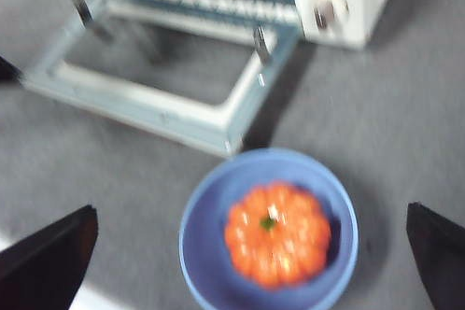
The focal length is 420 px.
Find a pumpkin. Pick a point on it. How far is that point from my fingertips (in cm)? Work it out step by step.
Where the fingertips would meet: at (254, 218), depth ≈ 12.3 cm
Pumpkin: at (275, 233), depth ≈ 31.1 cm
Ahead = object depth - fingertip depth = 31.1 - 12.3 = 18.8 cm
Right of the fingertips ≈ 1.7 cm
Down from the fingertips ≈ 5.7 cm
Distance = sqrt(ahead^2 + right^2 + down^2) = sqrt(18.8^2 + 1.7^2 + 5.7^2) = 19.7 cm
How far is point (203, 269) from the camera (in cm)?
32.8
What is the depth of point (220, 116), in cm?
39.8
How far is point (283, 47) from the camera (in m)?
0.423
